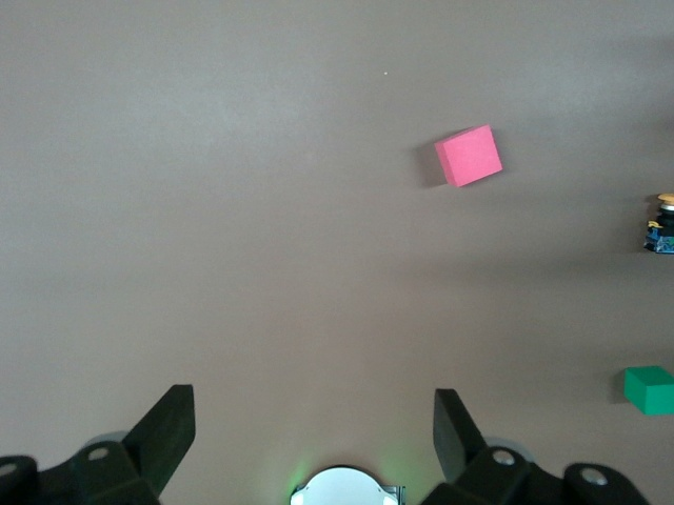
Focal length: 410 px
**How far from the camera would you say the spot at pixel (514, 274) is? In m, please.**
0.603 m

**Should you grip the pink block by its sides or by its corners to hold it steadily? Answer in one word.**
Sides

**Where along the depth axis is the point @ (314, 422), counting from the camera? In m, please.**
0.690 m

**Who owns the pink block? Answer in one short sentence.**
I can't tell who owns it from the photo.

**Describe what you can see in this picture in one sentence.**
A plain greyish surface holds a pink block, a green block and a partly visible dark object with a tan top at the right edge, with two black gripper fingers and a rounded white device at the bottom.

